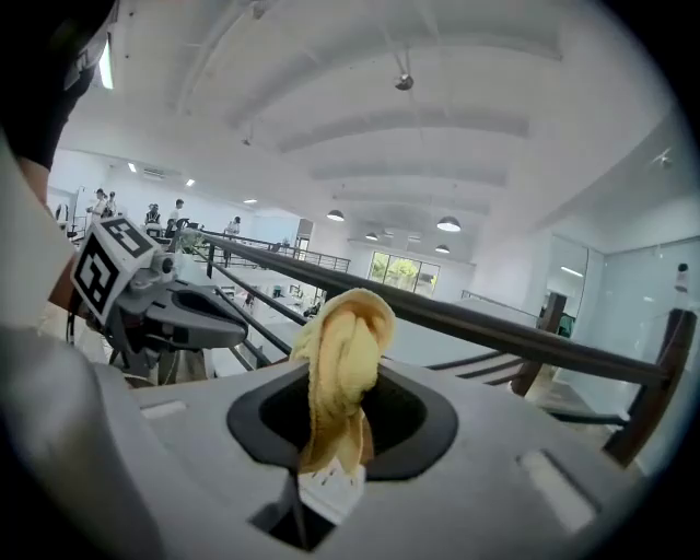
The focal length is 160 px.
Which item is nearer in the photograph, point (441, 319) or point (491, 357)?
point (441, 319)

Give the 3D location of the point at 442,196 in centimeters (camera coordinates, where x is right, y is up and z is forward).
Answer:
(266.4, 221.1, 394.2)

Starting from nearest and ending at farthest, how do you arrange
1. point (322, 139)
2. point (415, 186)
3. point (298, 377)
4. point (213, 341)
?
1. point (298, 377)
2. point (213, 341)
3. point (322, 139)
4. point (415, 186)

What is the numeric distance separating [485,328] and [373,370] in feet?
1.384

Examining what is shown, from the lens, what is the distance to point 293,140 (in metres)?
3.255

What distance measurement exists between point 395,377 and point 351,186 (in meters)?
5.536

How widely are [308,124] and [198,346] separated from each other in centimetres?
421.5

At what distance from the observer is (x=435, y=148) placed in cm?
255.6

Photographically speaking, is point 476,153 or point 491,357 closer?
point 491,357

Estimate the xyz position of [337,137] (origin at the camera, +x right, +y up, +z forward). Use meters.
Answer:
(-0.190, 3.046, 2.997)

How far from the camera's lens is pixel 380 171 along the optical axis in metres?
3.822

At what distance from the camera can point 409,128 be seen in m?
2.312

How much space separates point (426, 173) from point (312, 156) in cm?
292.6

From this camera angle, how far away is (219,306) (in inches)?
6.45

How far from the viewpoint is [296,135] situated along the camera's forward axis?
3.055m

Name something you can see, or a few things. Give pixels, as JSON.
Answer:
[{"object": "dark railing", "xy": [526, 331]}, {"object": "small white tag", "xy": [327, 488]}]

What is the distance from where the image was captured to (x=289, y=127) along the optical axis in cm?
283.2

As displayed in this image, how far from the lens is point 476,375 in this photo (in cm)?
137.5
